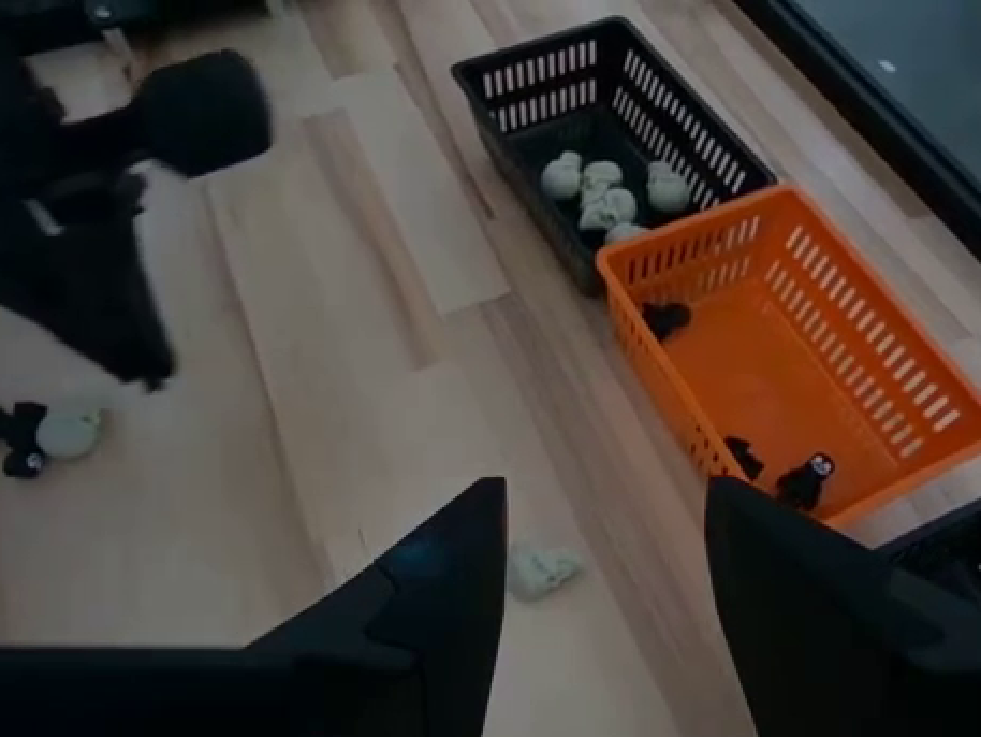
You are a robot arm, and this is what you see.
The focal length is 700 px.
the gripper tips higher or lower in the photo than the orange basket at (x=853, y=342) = lower
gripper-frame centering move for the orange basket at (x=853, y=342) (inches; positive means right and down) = [5.6, 1.7]
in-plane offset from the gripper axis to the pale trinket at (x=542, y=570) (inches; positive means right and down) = [-0.3, 4.9]
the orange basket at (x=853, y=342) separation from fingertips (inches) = 10.7
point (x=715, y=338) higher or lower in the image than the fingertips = higher
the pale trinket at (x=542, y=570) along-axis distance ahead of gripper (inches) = 6.3
